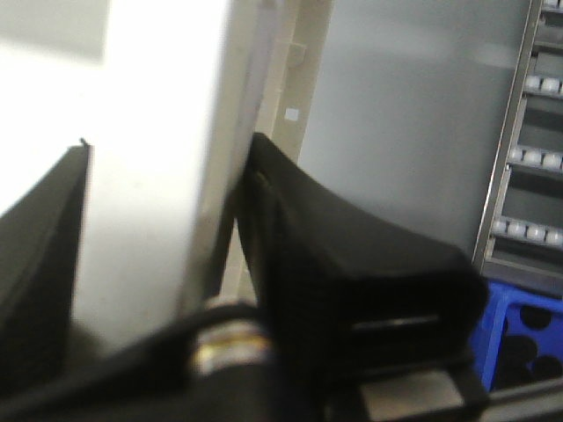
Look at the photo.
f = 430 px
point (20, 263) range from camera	0.070 metres
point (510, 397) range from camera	0.066 metres
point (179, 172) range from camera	0.078 metres
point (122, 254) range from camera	0.080 metres
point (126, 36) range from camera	0.075 metres
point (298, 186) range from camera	0.093 metres
